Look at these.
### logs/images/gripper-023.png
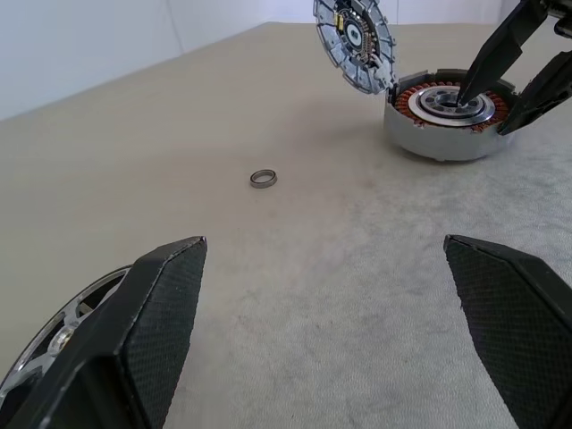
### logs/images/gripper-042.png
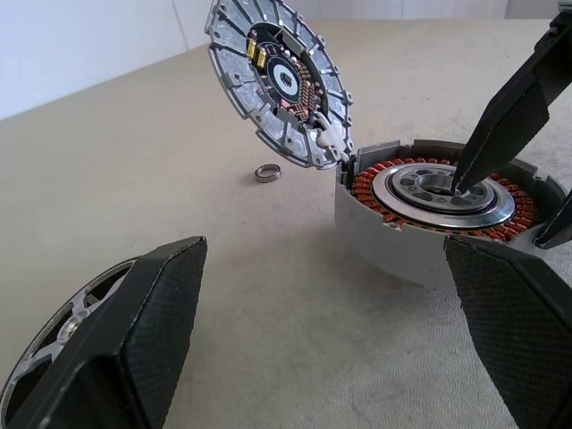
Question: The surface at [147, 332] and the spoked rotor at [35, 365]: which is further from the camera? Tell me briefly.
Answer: I think the spoked rotor at [35, 365].

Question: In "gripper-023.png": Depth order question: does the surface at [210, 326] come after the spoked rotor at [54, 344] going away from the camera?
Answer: yes

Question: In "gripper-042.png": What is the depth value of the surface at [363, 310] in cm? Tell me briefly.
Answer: Depth: 15.3 cm.

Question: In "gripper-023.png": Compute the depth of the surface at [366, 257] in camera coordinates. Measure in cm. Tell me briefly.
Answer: It's 18.3 cm away.

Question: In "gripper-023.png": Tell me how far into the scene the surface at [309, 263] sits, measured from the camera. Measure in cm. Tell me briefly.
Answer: It's 18.7 cm away.

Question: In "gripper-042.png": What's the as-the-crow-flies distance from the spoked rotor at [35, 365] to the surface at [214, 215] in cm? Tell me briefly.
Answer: roughly 12.4 cm

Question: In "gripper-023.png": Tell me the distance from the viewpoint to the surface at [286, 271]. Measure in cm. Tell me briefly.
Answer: Its depth is about 18.5 cm.

